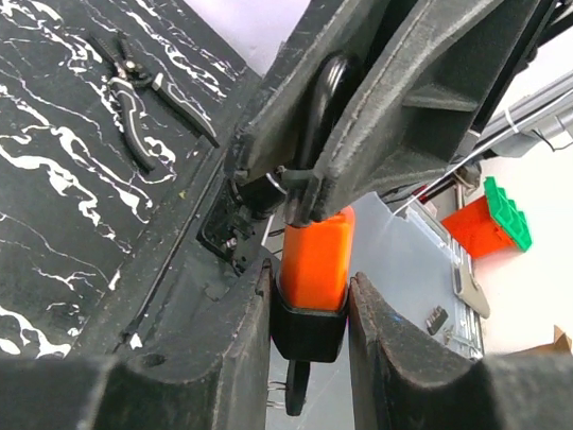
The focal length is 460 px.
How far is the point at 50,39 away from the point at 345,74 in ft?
1.48

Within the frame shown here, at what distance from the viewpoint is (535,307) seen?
2434mm

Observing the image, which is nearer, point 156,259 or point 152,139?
point 156,259

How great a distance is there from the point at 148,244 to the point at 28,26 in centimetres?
23.7

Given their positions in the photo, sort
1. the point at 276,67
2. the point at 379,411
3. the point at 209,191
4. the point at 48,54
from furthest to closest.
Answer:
the point at 209,191 → the point at 48,54 → the point at 276,67 → the point at 379,411

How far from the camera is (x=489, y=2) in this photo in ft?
0.34

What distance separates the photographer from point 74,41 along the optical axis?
479 mm

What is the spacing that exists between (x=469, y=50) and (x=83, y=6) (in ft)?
1.63

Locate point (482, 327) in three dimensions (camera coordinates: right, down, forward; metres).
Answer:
(0.386, 0.221, 0.873)

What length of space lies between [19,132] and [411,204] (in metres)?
0.68

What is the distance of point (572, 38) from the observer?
0.61 meters

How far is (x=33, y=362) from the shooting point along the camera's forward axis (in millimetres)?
35

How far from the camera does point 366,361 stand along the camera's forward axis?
0.08 metres

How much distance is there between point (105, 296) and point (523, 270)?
2.78 meters

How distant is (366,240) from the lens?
70.3 centimetres

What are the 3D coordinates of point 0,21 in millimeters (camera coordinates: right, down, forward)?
(-256, -173, 428)

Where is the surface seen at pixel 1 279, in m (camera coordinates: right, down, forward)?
(-0.197, 0.045, 0.330)

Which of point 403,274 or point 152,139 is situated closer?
point 152,139

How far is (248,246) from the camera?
1.676 feet

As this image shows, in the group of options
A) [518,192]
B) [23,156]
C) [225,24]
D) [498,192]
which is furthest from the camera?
[518,192]

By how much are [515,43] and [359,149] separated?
2.93 inches

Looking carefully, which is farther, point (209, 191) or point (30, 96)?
point (209, 191)

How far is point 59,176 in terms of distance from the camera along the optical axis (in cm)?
39.7
